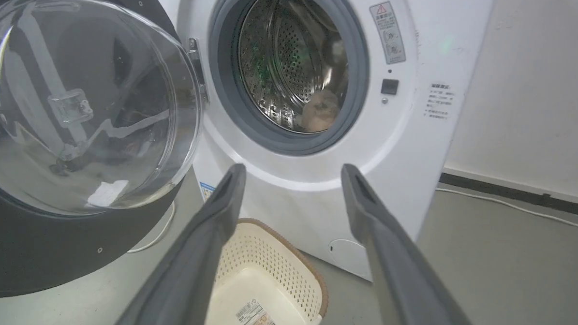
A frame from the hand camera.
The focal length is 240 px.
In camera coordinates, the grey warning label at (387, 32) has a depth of 31.9cm.
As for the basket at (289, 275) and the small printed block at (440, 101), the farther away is the basket.
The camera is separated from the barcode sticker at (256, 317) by 53.1cm.
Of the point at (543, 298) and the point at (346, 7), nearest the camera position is the point at (346, 7).
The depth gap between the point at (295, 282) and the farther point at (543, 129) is 13.3cm.
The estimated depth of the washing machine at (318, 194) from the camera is 50.7cm.
